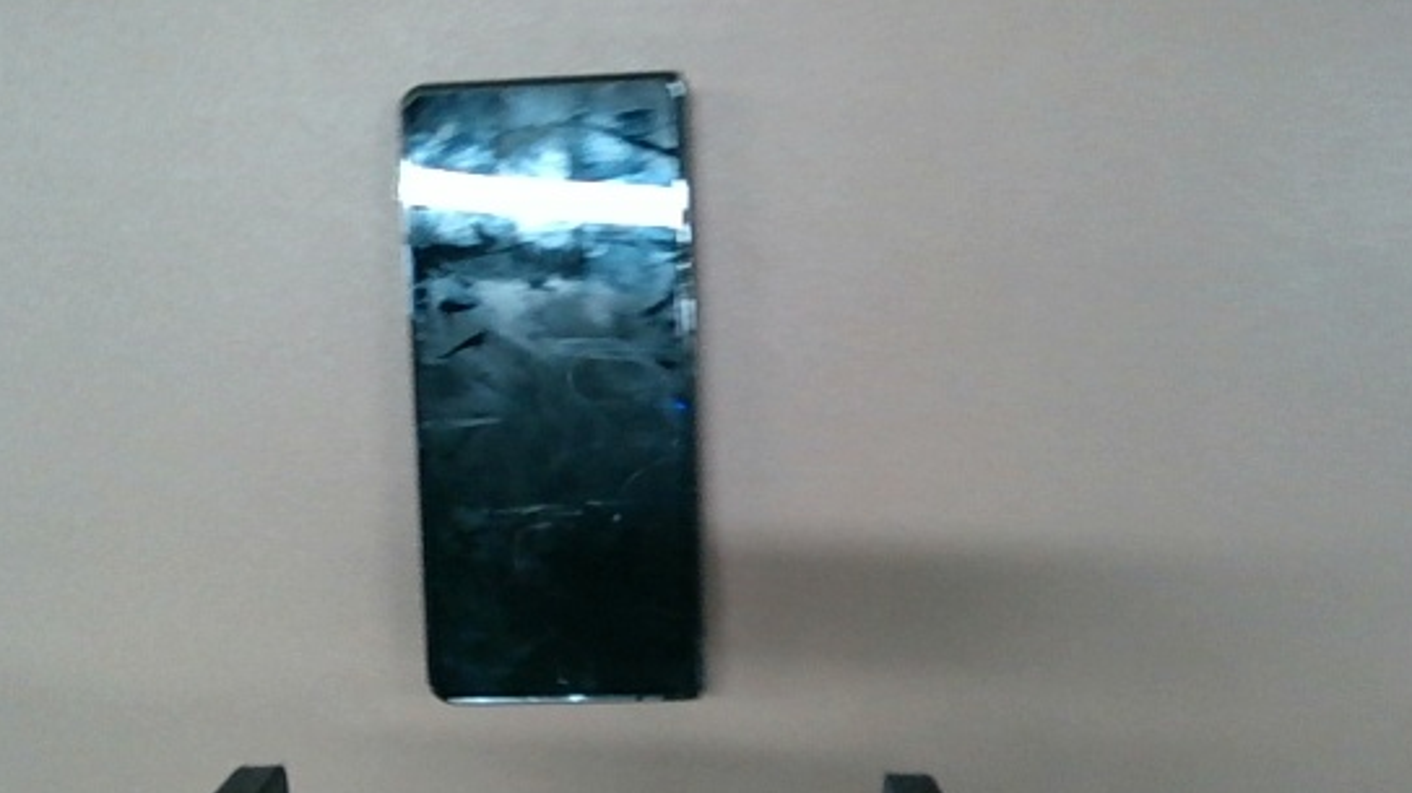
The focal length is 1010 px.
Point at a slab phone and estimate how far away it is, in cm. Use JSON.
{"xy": [555, 391], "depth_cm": 25.6}
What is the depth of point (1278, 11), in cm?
25.2
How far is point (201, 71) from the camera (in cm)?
25.9
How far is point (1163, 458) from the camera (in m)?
0.26
